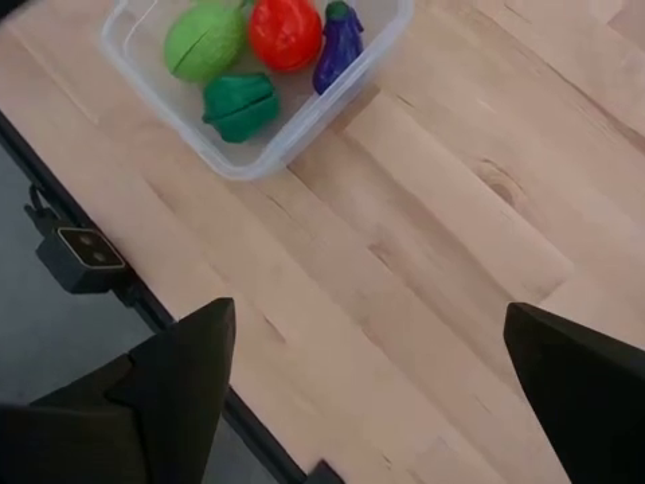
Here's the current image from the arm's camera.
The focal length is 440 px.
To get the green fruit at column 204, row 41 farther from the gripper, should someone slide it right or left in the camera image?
Left
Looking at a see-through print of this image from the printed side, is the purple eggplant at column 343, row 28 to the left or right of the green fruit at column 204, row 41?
Right
